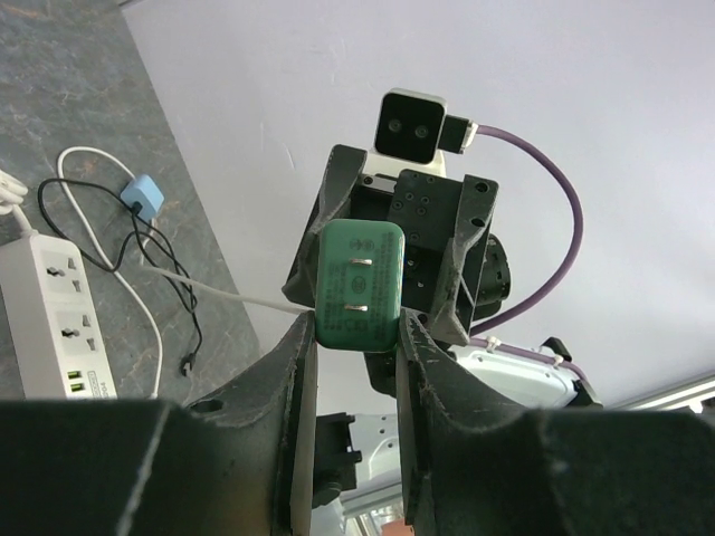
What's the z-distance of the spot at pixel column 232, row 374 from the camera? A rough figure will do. 62 centimetres
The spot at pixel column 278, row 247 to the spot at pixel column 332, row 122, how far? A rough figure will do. 24 centimetres
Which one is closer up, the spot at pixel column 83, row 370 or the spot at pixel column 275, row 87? the spot at pixel column 83, row 370
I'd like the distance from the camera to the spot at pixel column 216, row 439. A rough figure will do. 4 centimetres
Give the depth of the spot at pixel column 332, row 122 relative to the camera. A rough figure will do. 77 centimetres
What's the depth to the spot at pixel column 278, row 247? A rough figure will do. 79 centimetres
